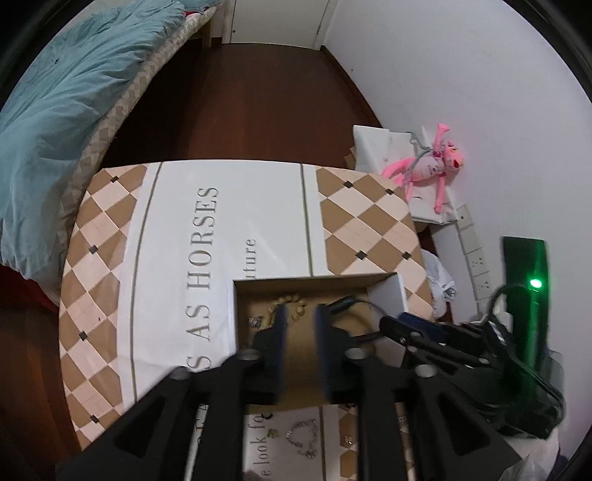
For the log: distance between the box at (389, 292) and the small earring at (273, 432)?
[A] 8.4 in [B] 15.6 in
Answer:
A
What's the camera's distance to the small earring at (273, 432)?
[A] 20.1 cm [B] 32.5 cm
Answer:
A
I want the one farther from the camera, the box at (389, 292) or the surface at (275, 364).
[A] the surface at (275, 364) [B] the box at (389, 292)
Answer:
B
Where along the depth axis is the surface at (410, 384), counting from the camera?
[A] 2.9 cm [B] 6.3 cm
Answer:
B
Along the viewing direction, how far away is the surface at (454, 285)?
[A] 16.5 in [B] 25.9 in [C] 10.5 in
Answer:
B
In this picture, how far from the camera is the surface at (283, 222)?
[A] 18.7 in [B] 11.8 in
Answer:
B
